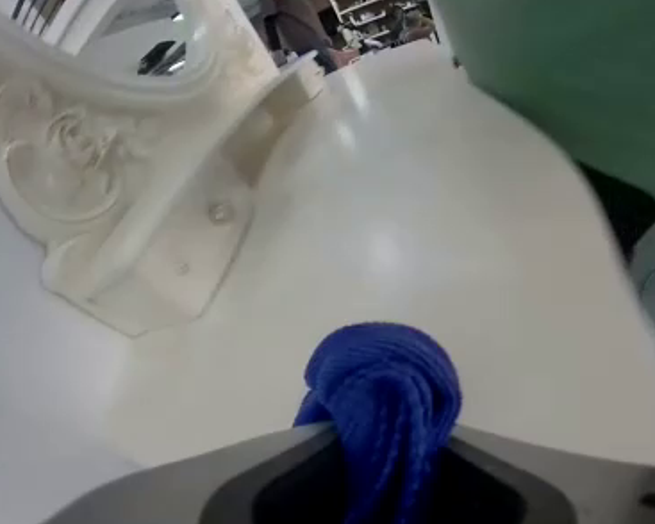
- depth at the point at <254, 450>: 7.7 cm
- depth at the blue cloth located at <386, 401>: 7.9 cm
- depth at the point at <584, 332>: 9.1 cm
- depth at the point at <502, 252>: 14.0 cm
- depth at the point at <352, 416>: 8.3 cm
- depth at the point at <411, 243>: 17.6 cm
